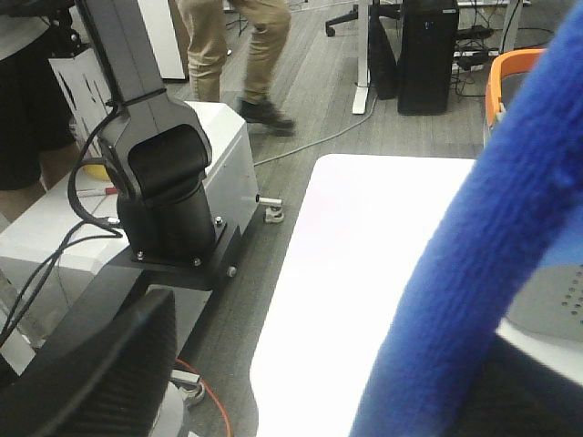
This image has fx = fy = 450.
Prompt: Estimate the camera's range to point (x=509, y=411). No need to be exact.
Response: 7 cm

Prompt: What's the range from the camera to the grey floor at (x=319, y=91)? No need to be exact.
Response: 245 cm

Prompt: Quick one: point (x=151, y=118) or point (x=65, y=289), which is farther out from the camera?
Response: point (x=65, y=289)

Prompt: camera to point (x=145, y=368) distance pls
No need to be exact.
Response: 10 cm

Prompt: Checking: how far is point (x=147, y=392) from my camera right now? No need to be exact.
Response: 10 cm

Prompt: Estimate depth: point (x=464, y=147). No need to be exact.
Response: 190 cm

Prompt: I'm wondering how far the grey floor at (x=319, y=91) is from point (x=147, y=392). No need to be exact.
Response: 245 cm

